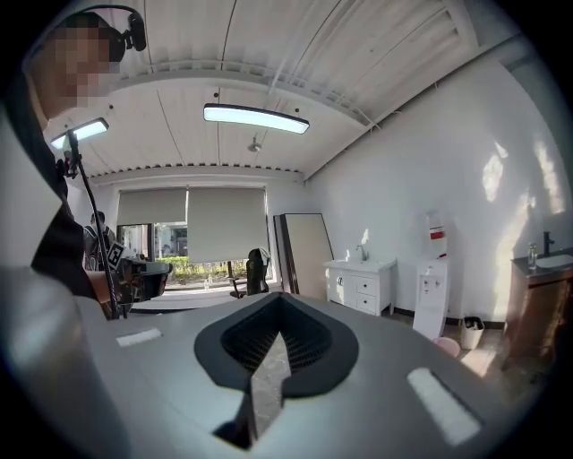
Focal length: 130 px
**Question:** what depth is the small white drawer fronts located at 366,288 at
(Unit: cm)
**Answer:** 149.2 centimeters

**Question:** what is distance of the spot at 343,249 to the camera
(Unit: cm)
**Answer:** 244.9 centimeters

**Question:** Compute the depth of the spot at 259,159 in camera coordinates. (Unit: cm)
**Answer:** 259.8 centimeters

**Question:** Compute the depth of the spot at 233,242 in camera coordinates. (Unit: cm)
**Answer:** 276.7 centimeters

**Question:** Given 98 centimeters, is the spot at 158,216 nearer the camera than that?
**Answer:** No

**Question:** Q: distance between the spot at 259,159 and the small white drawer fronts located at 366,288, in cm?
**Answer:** 290.1 centimeters

